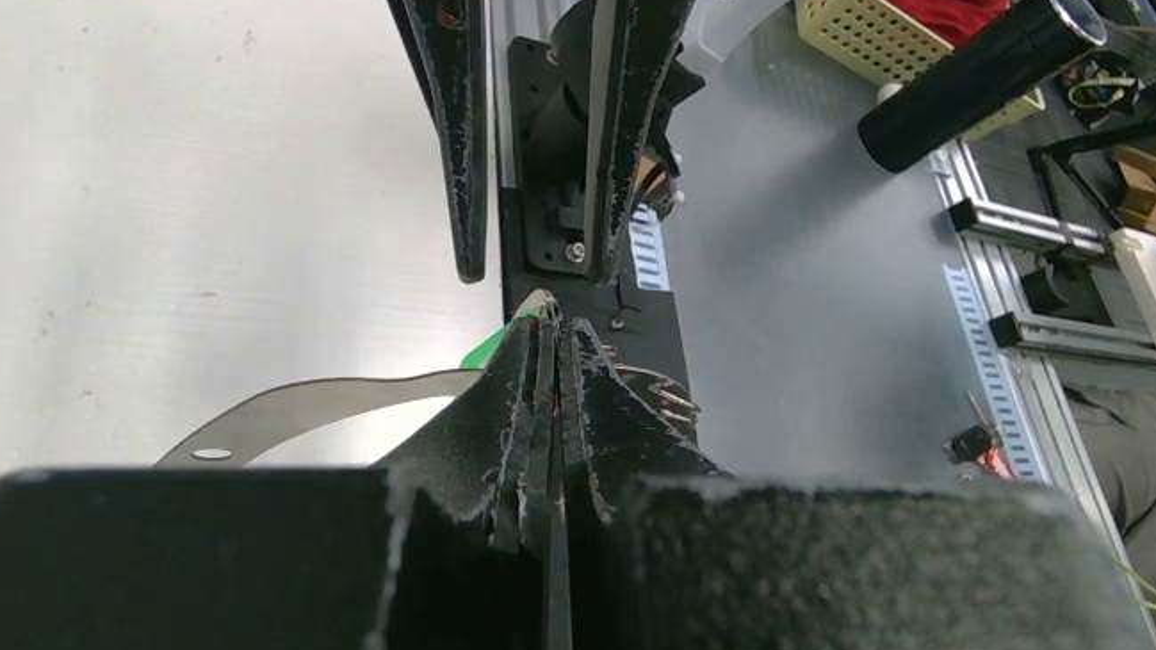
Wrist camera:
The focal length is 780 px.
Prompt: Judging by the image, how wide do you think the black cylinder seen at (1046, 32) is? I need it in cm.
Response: 6.5

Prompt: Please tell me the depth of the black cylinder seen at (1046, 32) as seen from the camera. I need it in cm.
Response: 62.8

